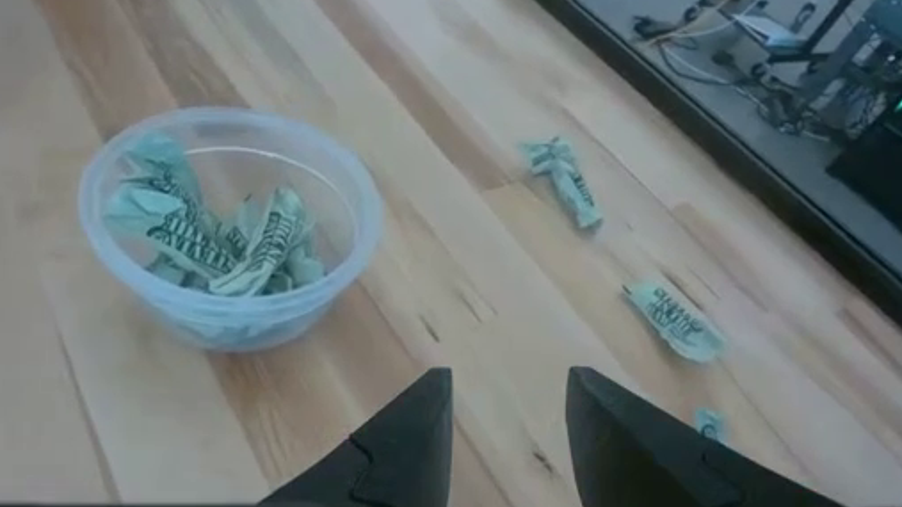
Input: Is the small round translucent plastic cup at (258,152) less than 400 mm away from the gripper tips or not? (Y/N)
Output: Y
